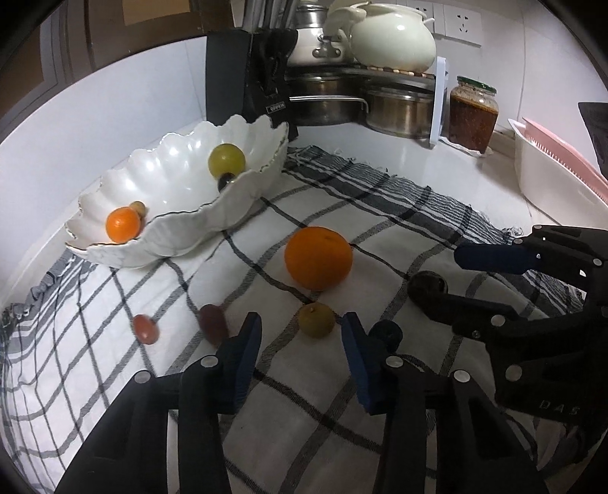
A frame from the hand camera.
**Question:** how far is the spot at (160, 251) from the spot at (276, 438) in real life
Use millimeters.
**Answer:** About 148 mm

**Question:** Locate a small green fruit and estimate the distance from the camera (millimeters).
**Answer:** (316, 319), 131 mm

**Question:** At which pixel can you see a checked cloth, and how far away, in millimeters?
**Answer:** (304, 399), 114 mm

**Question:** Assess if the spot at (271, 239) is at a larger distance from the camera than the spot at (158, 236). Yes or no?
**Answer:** Yes

